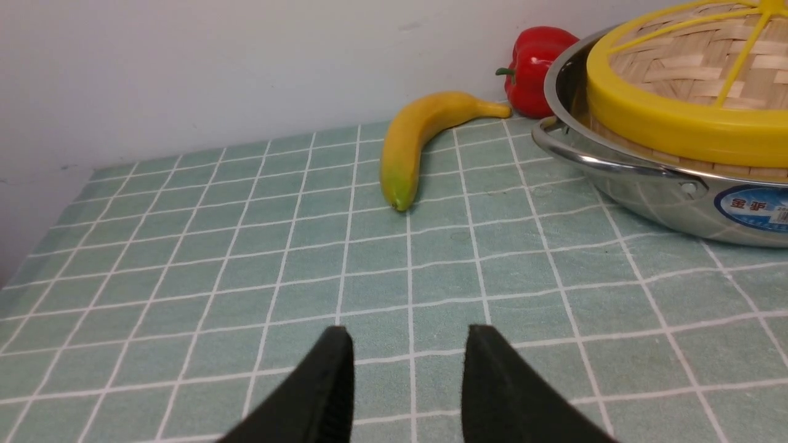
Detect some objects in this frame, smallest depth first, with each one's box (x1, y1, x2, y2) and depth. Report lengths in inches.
1. metal bowl: [532, 28, 788, 248]; 11.9 in
2. yellow woven basket: [587, 0, 788, 178]; 12.8 in
3. red bell pepper: [496, 26, 579, 119]; 18.8 in
4. yellow banana: [379, 91, 512, 212]; 19.0 in

